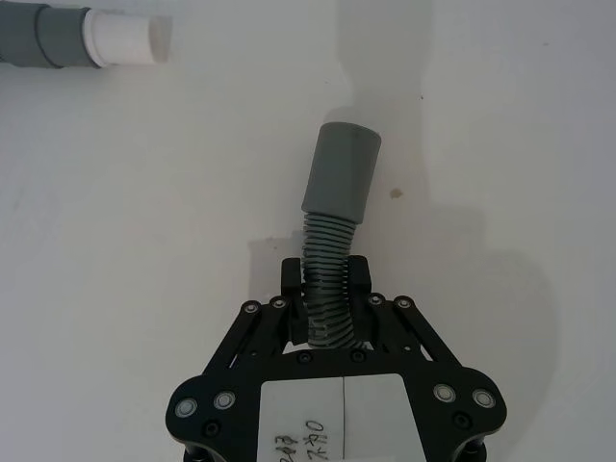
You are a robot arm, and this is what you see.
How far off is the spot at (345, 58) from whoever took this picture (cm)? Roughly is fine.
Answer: 19 cm
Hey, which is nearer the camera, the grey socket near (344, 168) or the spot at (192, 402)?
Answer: the spot at (192, 402)
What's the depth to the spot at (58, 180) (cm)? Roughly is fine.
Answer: 19 cm
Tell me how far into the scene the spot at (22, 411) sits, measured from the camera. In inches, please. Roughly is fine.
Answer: 7 in
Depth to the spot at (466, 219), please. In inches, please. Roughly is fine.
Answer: 7 in
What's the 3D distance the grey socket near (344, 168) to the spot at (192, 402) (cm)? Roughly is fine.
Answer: 11 cm
